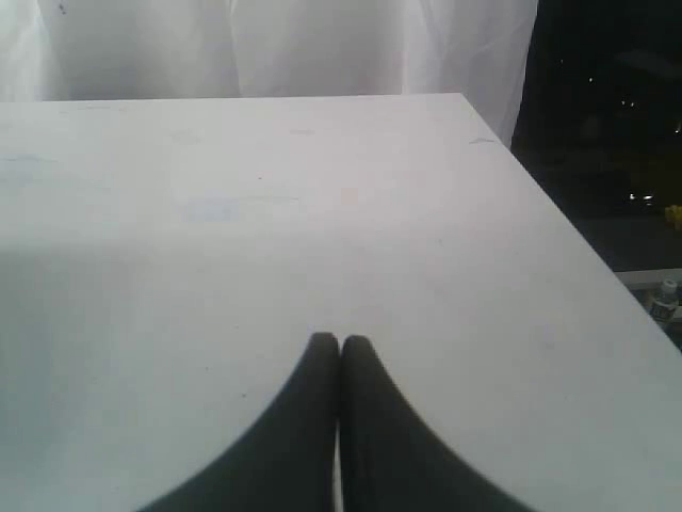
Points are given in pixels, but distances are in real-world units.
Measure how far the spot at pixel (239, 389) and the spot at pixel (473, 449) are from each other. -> 0.139 meters
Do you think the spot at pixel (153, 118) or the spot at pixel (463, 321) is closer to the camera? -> The spot at pixel (463, 321)
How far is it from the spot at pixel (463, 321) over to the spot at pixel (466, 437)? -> 0.092 meters
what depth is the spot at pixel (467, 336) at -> 0.351 meters
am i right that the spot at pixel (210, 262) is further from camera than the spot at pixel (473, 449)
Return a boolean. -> True
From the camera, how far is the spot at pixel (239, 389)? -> 0.318 meters
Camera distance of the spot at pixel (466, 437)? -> 0.289 meters
